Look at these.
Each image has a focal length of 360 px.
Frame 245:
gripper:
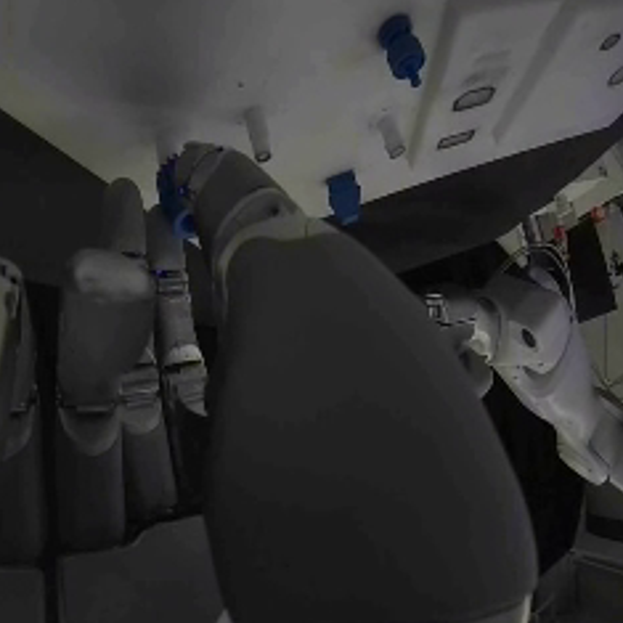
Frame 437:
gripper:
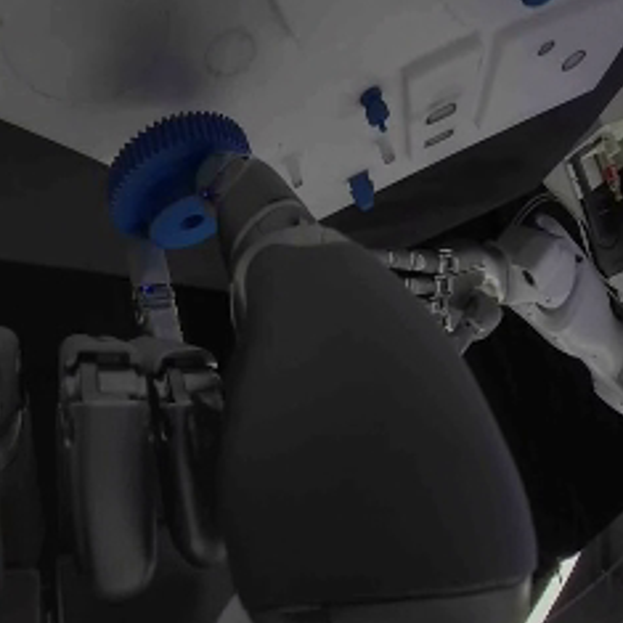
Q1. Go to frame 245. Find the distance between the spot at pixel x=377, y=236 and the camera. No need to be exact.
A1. Around 0.40 meters

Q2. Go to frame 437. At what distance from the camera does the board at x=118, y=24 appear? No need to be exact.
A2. Around 0.10 meters

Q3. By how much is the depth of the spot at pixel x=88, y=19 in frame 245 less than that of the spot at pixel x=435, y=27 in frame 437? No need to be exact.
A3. 0.09 meters

